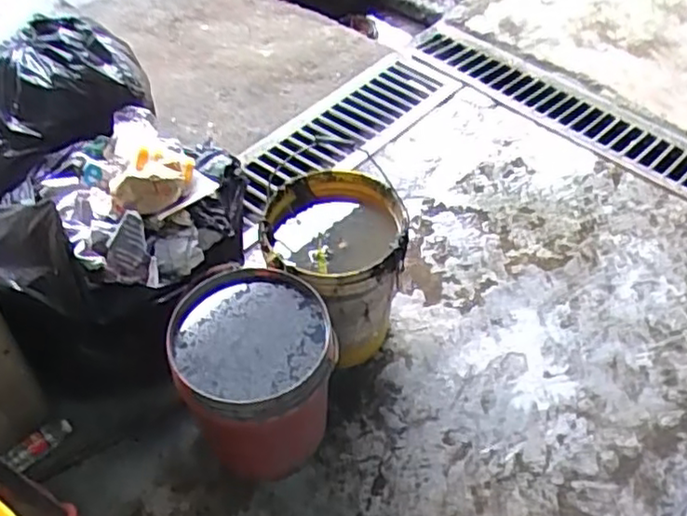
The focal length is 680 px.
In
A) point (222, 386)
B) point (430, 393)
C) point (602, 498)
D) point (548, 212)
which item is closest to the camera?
point (222, 386)

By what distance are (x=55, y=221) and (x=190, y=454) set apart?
61.5 cm

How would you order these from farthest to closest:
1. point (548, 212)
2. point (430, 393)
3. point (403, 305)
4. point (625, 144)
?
point (625, 144), point (548, 212), point (403, 305), point (430, 393)

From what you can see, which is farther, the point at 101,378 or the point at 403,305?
the point at 403,305

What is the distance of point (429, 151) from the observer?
2369mm

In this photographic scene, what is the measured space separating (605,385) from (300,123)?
4.609 ft

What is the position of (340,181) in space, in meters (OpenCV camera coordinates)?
(-0.008, -0.187, 1.651)

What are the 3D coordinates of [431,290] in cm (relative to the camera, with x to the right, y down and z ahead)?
(24.5, 8.9, 188.9)

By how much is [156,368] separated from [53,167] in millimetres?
602

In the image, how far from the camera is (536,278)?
74.58 inches

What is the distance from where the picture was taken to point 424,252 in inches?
78.13

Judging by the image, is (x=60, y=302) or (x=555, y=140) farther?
(x=555, y=140)

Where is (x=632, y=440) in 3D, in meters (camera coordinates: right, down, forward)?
(0.658, 0.414, 1.545)

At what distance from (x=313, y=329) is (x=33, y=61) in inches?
44.42

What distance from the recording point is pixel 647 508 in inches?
56.65

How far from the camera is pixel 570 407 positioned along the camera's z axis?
1610 millimetres

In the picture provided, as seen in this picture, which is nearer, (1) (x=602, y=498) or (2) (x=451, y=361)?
(1) (x=602, y=498)

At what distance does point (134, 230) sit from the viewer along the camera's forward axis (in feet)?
4.248

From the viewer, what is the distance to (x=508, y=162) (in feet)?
7.433

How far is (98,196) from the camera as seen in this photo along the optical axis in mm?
1440

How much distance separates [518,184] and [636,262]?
0.452 metres

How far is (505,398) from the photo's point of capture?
161.2 centimetres

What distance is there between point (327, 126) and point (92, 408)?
135.1 cm
